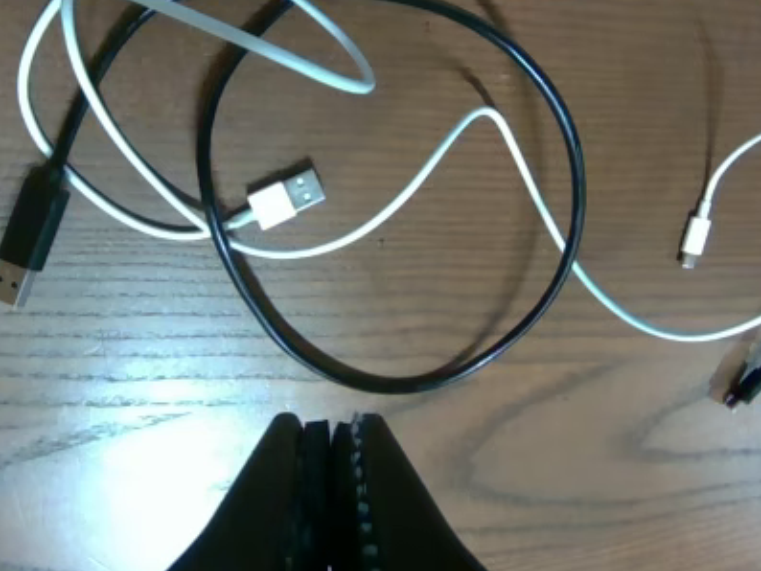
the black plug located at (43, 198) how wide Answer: Around 0.014 meters, I'd say.
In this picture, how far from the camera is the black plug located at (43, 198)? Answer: That's 0.195 meters.
